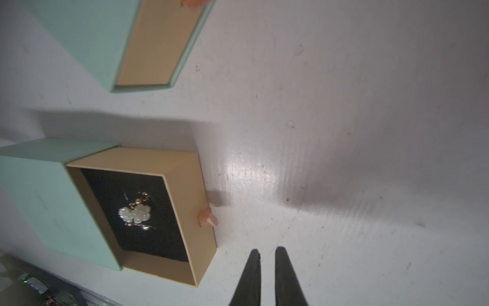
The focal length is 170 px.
Prompt: How far must you still advance to be level with the small silvery earring (millimetres)?
Response: 37

Prompt: Is the small silvery earring found on the right side of the jaws from the camera's view? Yes or no?
Response: no

